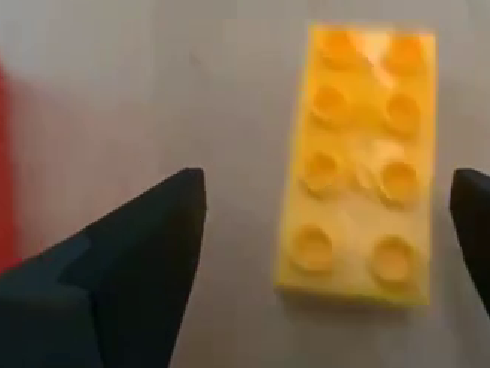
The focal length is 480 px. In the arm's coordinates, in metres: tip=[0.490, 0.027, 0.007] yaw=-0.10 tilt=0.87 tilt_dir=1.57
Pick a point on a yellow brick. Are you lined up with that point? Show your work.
Yellow brick: pixel (359, 181)
Spot straight below the gripper: (329, 198)
Offset right in the image ≈ 0.007 m
Offset up in the image ≈ 0.001 m
Image right, in the arm's axes = (cos(yaw), sin(yaw)) = (cos(-0.10), sin(-0.10)) = (0.995, -0.100)
Image up, in the arm's axes = (-sin(yaw), cos(yaw)) = (0.100, 0.995)
Move = offset right × image right + offset up × image up = 0.007 × (0.995, -0.100) + 0.001 × (0.100, 0.995) = (0.007, 0.000) m
New position = tip + move = (0.490, 0.027) + (0.007, 0.000) = (0.497, 0.027) m
Distance to move = √(0.007² + 0.000²) = 0.007 m
Lined up (within 0.02 m)? 0.007 < 0.02, so yes
